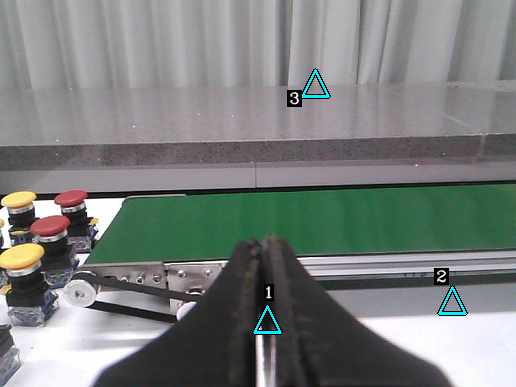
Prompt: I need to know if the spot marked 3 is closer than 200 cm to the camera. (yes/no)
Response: yes

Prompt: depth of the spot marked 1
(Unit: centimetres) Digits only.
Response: 10.4

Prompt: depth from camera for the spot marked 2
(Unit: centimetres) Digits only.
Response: 41.0

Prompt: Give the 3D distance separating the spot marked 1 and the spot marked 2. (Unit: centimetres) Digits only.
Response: 37.5

